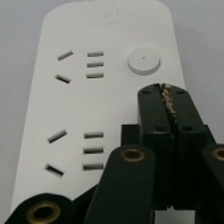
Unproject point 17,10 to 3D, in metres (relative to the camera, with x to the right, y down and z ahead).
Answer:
(-0.066, -0.073, 0.208)

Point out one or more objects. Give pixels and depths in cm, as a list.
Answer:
- strip (81,102): 12.0 cm
- round button (144,63): 12.5 cm

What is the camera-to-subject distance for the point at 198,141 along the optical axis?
7.5 centimetres

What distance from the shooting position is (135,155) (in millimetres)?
74

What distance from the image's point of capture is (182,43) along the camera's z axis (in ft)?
0.569

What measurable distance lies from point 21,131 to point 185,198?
101mm

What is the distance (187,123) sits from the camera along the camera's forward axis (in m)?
0.078

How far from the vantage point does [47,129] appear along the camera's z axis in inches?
4.57

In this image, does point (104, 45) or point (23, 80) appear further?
point (23, 80)

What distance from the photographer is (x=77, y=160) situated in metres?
0.107

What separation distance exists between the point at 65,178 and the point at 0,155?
5.7cm

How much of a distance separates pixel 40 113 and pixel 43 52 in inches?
1.35

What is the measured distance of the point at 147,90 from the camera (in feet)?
0.334

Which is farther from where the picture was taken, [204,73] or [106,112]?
[204,73]

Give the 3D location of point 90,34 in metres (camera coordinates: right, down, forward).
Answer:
(-0.010, -0.037, 0.139)

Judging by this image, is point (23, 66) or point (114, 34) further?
point (23, 66)

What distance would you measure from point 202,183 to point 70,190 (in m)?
0.044

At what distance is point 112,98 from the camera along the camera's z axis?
0.390 feet
